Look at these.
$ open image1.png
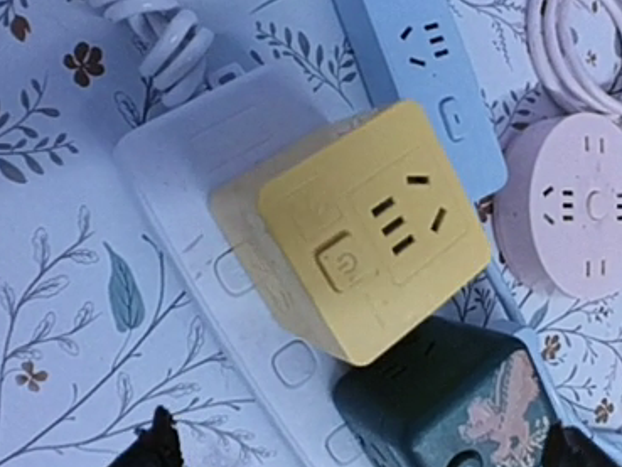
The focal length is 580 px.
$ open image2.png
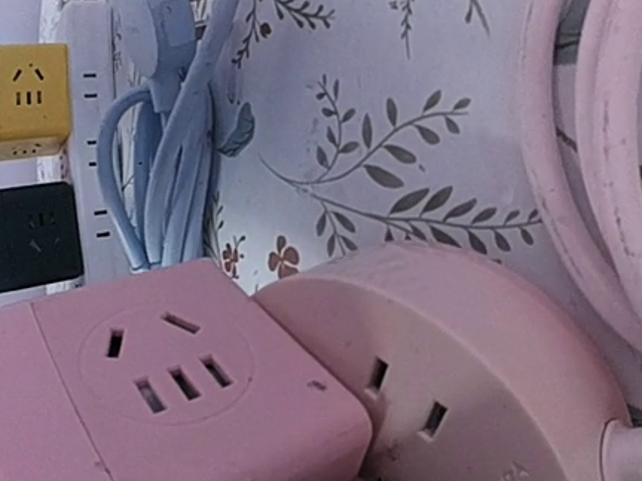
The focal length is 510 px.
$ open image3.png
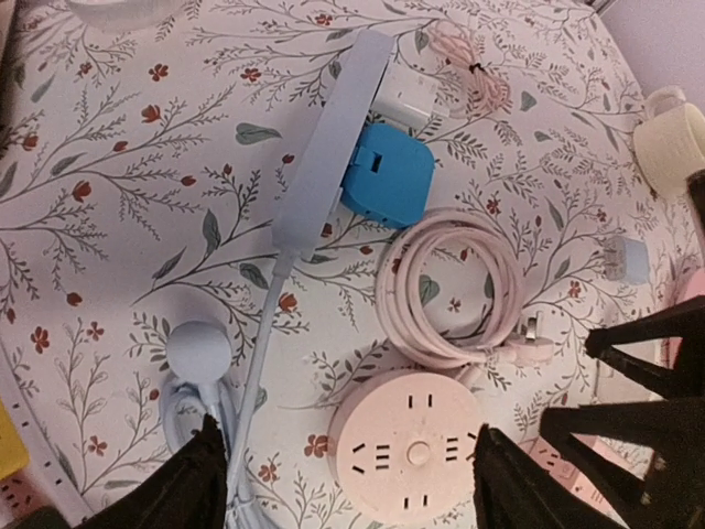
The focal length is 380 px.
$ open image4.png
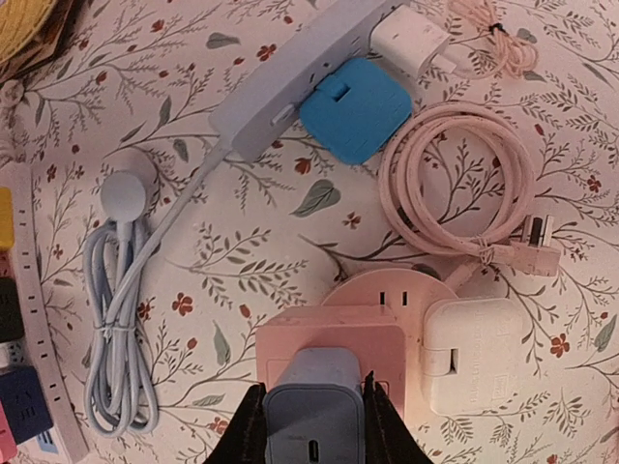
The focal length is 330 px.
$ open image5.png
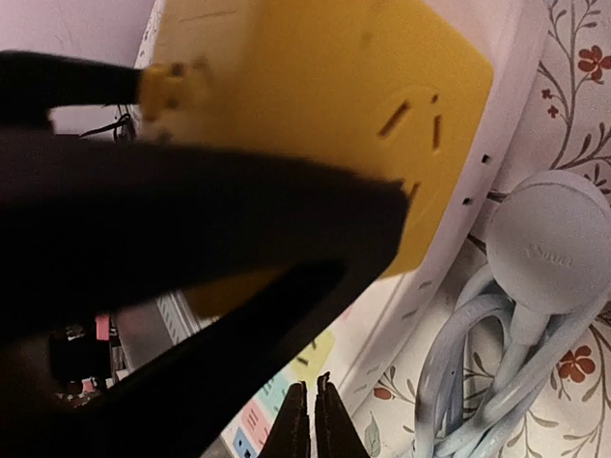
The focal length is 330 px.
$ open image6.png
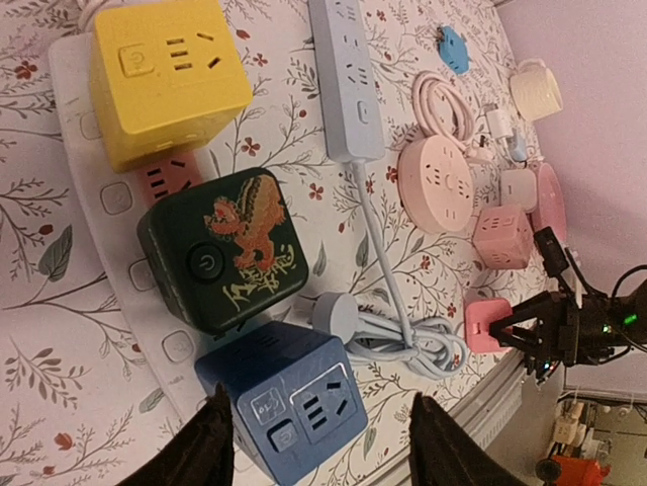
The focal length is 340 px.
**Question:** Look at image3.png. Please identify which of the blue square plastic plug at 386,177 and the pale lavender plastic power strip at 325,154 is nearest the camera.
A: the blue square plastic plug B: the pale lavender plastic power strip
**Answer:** B

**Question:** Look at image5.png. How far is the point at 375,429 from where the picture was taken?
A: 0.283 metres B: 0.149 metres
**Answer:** B

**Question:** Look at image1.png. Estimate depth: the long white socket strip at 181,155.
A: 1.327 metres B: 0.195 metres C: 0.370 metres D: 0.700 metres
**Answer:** B

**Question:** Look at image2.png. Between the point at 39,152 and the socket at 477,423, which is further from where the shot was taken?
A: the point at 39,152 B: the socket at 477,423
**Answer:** A

